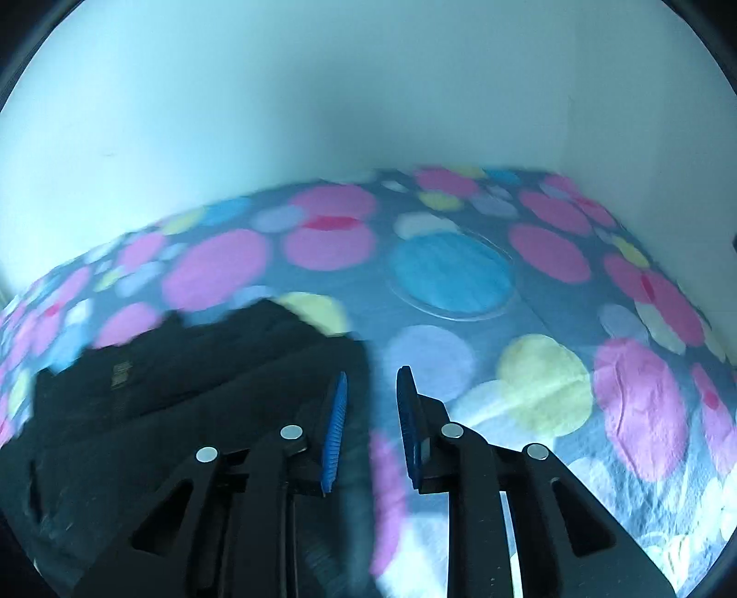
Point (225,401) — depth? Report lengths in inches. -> About 7.1in.
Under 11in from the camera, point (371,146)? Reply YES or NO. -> NO.
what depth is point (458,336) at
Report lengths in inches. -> About 10.1in.
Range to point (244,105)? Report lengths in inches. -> About 14.7in.
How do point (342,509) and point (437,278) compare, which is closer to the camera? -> Point (342,509).
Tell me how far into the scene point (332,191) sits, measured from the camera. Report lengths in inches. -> About 18.1in.
